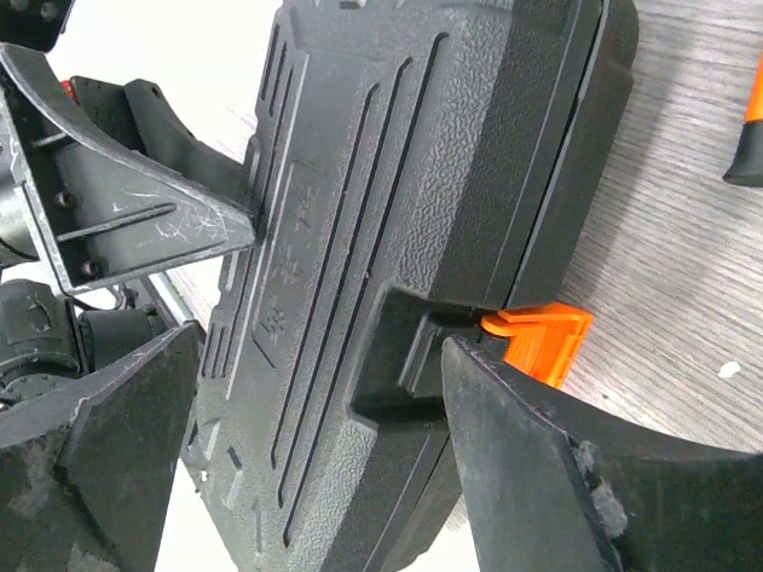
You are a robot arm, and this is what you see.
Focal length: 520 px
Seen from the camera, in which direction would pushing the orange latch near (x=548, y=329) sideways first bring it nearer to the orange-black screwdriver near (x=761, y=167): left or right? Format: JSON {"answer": "right"}
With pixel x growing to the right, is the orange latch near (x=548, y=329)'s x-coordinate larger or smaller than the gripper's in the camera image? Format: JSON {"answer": "larger"}
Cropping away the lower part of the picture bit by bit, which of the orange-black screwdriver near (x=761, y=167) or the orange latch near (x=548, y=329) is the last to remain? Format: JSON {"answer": "the orange-black screwdriver"}
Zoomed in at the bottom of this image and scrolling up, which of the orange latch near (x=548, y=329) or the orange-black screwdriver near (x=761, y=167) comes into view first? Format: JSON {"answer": "the orange latch"}
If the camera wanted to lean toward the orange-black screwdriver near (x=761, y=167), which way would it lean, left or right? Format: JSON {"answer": "right"}
